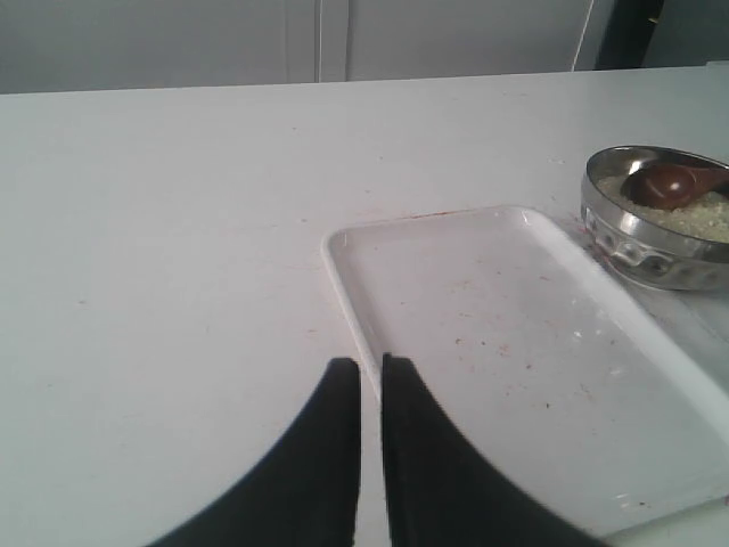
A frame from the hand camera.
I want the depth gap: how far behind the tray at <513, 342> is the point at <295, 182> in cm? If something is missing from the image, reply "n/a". 15.4 centimetres.
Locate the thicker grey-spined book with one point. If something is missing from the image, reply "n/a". n/a
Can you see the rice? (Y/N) Y
